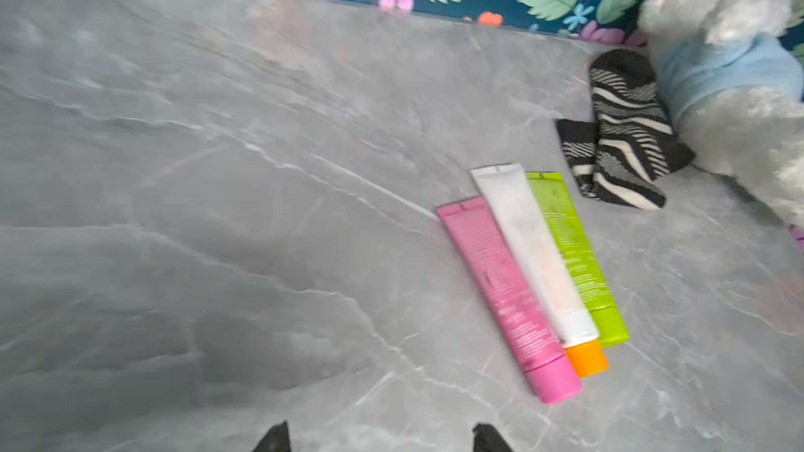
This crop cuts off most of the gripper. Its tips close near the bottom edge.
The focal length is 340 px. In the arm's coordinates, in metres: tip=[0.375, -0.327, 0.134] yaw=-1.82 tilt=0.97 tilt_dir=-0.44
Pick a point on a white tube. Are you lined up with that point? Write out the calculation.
White tube: pixel (500, 180)
Going straight down, the gripper lands at: (333, 439)
Error right in the picture ≈ 0.128 m
Error up in the picture ≈ 0.185 m
Picture right, in the arm's axes = (cos(yaw), sin(yaw)) = (cos(-1.82), sin(-1.82)) = (-0.247, -0.969)
Picture up, in the arm's axes = (-sin(yaw), cos(yaw)) = (0.969, -0.247)
Move = error right × picture right + error up × picture up = 0.128 × (-0.247, -0.969) + 0.185 × (0.969, -0.247) = (0.148, -0.170) m
Target = tip + move = (0.375, -0.327) + (0.148, -0.170) = (0.523, -0.497) m
Distance to move = √(0.148² + (-0.170)²) = 0.225 m
Lined up (within 0.02 m)? 0.225 ≥ 0.02, so no
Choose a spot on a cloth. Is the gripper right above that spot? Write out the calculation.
Cloth: pixel (623, 151)
Going straight down, the gripper lands at: (333, 439)
Error right in the picture ≈ 0.266 m
Error up in the picture ≈ 0.237 m
Picture right, in the arm's axes = (cos(yaw), sin(yaw)) = (cos(-1.82), sin(-1.82)) = (-0.247, -0.969)
Picture up, in the arm's axes = (-sin(yaw), cos(yaw)) = (0.969, -0.247)
Move = error right × picture right + error up × picture up = 0.266 × (-0.247, -0.969) + 0.237 × (0.969, -0.247) = (0.164, -0.316) m
Target = tip + move = (0.375, -0.327) + (0.164, -0.316) = (0.539, -0.643) m
Distance to move = √(0.164² + (-0.316)²) = 0.356 m
Lined up (within 0.02 m)? 0.356 ≥ 0.02, so no
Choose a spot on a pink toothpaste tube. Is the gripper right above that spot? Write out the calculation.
Pink toothpaste tube: pixel (469, 221)
Going straight down, the gripper lands at: (333, 439)
Error right in the picture ≈ 0.094 m
Error up in the picture ≈ 0.142 m
Picture right, in the arm's axes = (cos(yaw), sin(yaw)) = (cos(-1.82), sin(-1.82)) = (-0.247, -0.969)
Picture up, in the arm's axes = (-sin(yaw), cos(yaw)) = (0.969, -0.247)
Move = error right × picture right + error up × picture up = 0.094 × (-0.247, -0.969) + 0.142 × (0.969, -0.247) = (0.114, -0.126) m
Target = tip + move = (0.375, -0.327) + (0.114, -0.126) = (0.489, -0.453) m
Distance to move = √(0.114² + (-0.126)²) = 0.170 m
Lined up (within 0.02 m)? 0.170 ≥ 0.02, so no
